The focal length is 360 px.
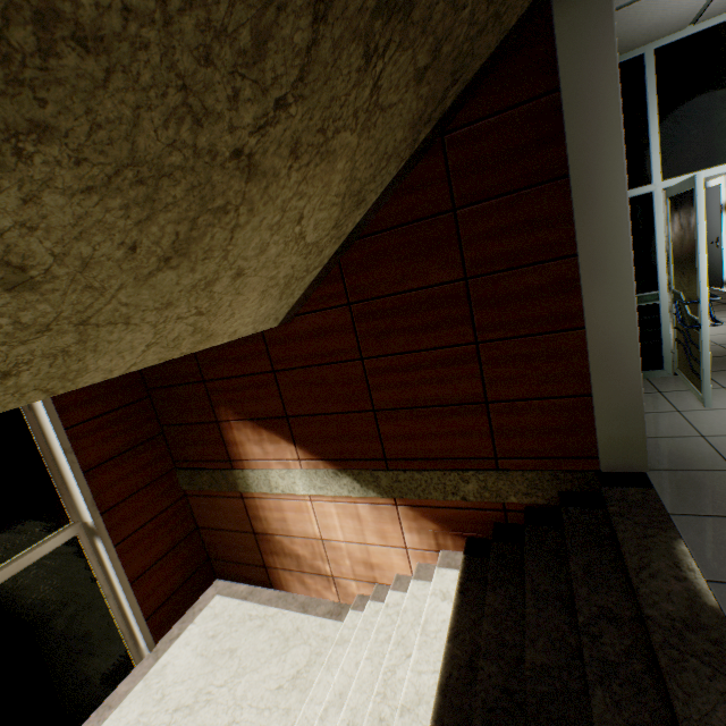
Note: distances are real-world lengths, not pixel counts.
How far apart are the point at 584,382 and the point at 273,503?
3438 mm

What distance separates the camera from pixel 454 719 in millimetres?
2027

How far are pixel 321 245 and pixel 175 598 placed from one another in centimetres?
473

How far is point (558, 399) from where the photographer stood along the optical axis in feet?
8.95

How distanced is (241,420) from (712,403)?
182 inches

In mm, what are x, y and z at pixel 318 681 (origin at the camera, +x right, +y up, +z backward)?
(-404, -2866, -3270)

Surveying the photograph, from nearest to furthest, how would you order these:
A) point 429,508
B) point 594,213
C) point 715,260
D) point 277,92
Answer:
point 277,92 < point 594,213 < point 429,508 < point 715,260

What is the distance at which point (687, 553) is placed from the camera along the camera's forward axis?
1911 millimetres

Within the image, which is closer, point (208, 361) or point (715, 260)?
point (208, 361)

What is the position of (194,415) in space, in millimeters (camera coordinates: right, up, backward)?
(-2019, -632, -4352)

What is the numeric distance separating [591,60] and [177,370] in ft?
14.8

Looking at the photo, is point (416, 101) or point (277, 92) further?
point (416, 101)

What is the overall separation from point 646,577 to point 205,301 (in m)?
2.72

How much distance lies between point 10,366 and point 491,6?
2.65 metres

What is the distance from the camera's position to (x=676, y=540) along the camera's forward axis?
200cm

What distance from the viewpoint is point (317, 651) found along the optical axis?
3732mm

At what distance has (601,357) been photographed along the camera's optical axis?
8.25 ft

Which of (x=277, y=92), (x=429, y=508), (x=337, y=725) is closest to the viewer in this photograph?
(x=277, y=92)

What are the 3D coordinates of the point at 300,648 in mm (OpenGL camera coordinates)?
(-661, -2995, -3811)

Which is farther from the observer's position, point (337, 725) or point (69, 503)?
point (69, 503)

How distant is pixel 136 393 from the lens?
4.42 m

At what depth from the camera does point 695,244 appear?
9.83ft

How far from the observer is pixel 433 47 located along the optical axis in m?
1.69
